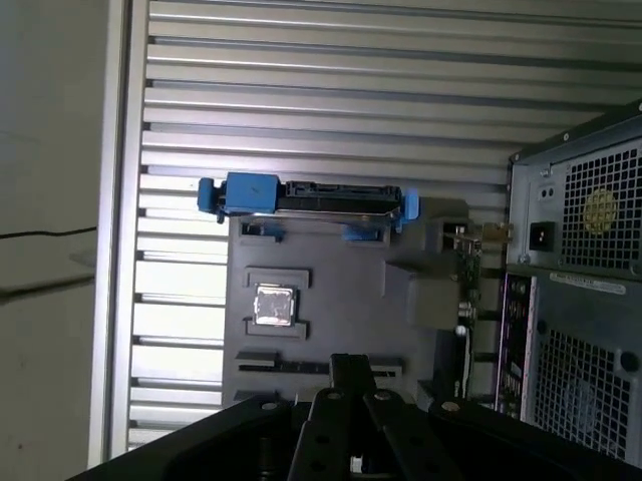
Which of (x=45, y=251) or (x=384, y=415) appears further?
(x=45, y=251)

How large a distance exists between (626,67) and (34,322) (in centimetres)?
143.7

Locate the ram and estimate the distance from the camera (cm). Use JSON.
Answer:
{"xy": [302, 368], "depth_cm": 34.9}

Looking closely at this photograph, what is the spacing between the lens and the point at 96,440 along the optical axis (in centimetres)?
36.4

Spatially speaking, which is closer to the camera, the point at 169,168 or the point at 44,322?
the point at 169,168

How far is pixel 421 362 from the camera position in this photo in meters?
0.36

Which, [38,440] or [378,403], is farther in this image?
[38,440]

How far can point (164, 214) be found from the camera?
0.36 m

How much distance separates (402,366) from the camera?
35.8 cm

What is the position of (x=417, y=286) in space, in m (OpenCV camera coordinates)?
(0.054, 0.023, 0.222)

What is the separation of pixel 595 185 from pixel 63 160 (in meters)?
1.34

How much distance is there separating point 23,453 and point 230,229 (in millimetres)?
1329

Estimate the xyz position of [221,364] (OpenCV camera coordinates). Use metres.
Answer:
(-0.092, 0.110, 0.364)

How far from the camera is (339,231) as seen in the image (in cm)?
35.3

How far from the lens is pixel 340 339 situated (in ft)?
1.17

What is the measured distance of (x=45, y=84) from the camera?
117.8 centimetres

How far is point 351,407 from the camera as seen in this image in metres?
0.11

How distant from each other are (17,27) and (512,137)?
1462mm
